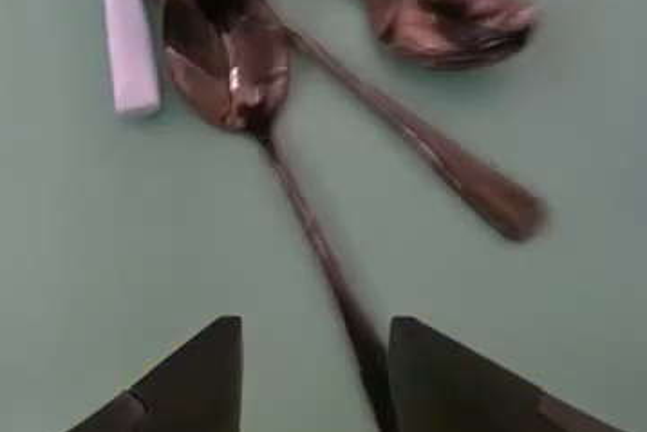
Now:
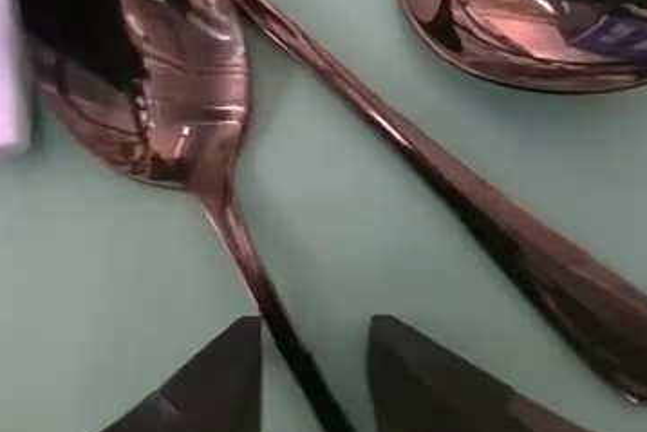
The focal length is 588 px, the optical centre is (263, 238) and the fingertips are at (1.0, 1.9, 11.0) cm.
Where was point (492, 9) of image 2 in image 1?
[414, 35]
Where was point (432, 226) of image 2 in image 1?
[393, 154]
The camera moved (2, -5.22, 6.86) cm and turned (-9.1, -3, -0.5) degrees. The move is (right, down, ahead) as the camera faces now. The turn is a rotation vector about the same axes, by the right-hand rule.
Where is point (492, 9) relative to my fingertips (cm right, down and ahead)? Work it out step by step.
In image 1: (414, 35)
Lens distortion: small
Corrected for the turn = (414, 35) rotated by (9.1, 3, 0.5) degrees = (462, -79)
Shift in y = -79 - 9 = -88 px
Pixels from centre = -79 - 238 = -317 px
Depth = (focal length * move down - pixels from centre * move ahead) / shift = (588 * (-5.22) - (-317) * 6.86) / (-88) = (-3069.36 - (-2174.62)) / (-88) = -894.74 / (-88) = 10.2 cm
Right of the camera = (x - centre x) * depth / focal length = (492 - 263) * 10.2 / 588 = 4.0 cm
Down from the camera = (y - centre y) * depth / focal length = (9 - 238) * 10.2 / 588 = -4.0 cm
Offset = (right, down, depth) - fingertips = (4.0, -4.0, 10.2) - (1.0, 1.9, 11.0) = (3.0, -5.9, -0.8) cm
Between the fingers? no
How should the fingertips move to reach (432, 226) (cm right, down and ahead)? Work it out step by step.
In image 1: (393, 154)
Lens distortion: small
Corrected for the turn = (393, 154) rotated by (9.1, 3, 0.5) degrees = (432, 55)
Shift in y = 55 - 226 = -171 px
Pixels from centre = 55 - 238 = -183 px
Depth = (focal length * move down - pixels from centre * move ahead) / shift = (588 * (-5.22) - (-183) * 6.86) / (-171) = (-3069.36 - (-1255.38)) / (-171) = -1813.98 / (-171) = 10.6 cm
Right of the camera = (x - centre x) * depth / focal length = (432 - 263) * 10.6 / 588 = 3.0 cm
Down from the camera = (y - centre y) * depth / focal length = (226 - 238) * 10.6 / 588 = -0.2 cm
Offset = (right, down, depth) - fingertips = (3.0, -0.2, 10.6) - (1.0, 1.9, 11.0) = (2.0, -2.1, -0.4) cm
Between the fingers? no
